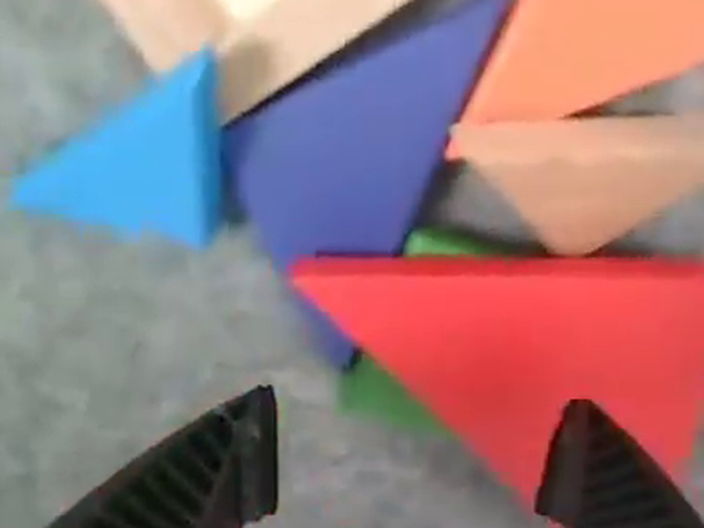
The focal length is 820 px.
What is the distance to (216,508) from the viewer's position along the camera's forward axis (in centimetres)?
10.2

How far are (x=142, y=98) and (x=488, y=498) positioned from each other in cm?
10.3

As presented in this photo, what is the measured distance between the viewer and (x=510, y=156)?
0.12 m

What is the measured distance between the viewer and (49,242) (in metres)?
0.14

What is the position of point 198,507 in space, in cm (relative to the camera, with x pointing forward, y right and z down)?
(10.0, -1.9, 3.0)

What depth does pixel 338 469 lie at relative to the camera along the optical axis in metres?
0.16

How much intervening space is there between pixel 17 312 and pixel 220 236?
0.135ft

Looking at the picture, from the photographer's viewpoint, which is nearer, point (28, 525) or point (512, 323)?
point (512, 323)

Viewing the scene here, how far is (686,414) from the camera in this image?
14.2 cm

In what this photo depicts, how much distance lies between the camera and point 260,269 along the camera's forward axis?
0.14 metres

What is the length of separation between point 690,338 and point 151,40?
3.73 inches

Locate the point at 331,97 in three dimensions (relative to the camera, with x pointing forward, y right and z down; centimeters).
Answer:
(12.3, -0.3, -2.5)

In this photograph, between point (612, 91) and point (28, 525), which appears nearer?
point (612, 91)

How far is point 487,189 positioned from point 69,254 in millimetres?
73

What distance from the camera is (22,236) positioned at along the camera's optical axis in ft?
0.46

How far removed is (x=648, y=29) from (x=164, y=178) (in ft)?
0.24

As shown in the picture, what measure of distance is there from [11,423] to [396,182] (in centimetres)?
9.0

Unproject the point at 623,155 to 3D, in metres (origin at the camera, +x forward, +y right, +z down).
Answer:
(0.126, 0.040, -0.016)

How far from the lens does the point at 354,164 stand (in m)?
0.13

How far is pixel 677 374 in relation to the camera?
138 millimetres

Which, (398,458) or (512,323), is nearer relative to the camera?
(512,323)
